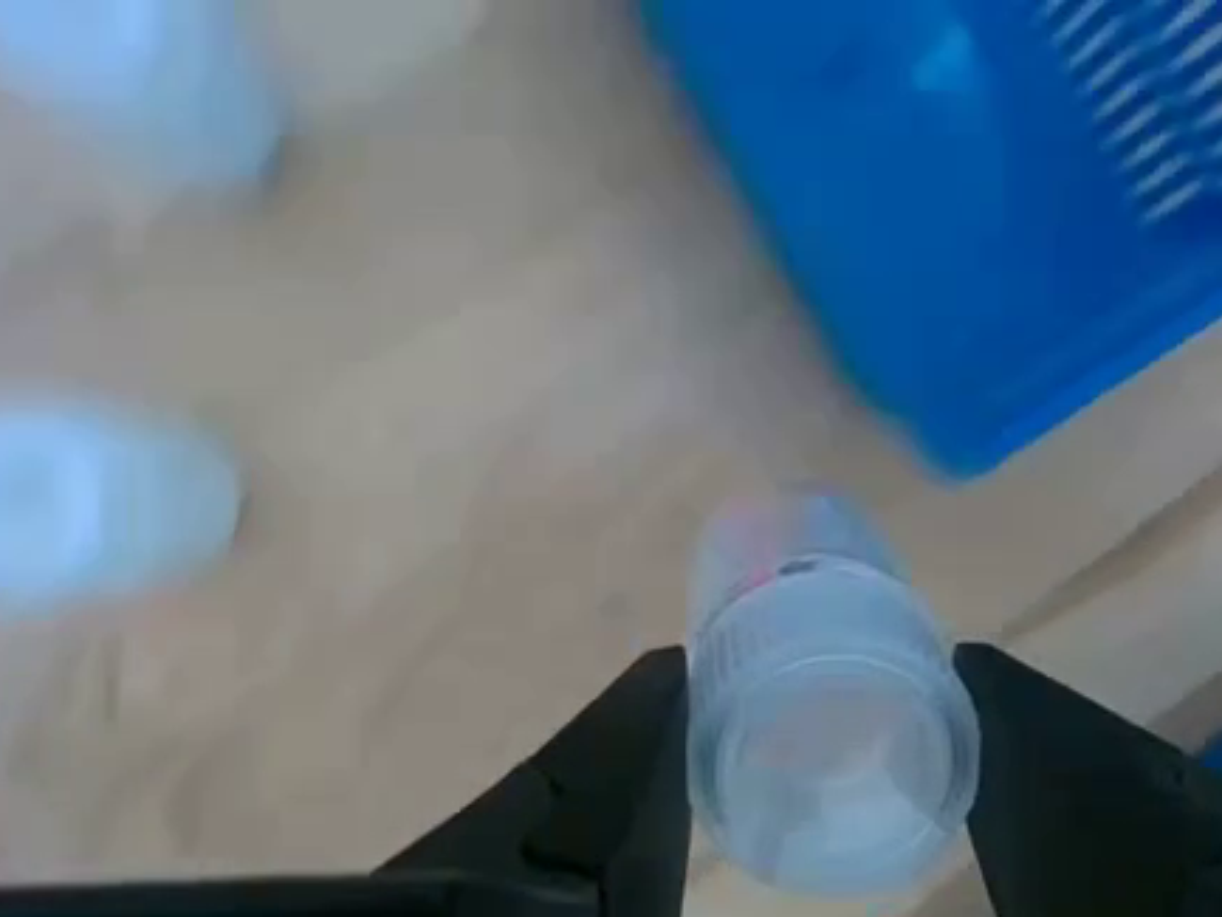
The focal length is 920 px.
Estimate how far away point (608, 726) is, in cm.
8.2
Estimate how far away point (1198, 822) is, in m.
0.063
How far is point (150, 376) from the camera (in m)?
0.190
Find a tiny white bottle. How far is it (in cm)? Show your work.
Location: (196, 83)
Edges: (12, 93), (277, 93)
Size in the image = 277 - 12 = 265 px
True size ~ 5.2 cm
Distance from the camera = focal length * true size / size in the image = 920 * 5.2 / 265 = 18.1 cm
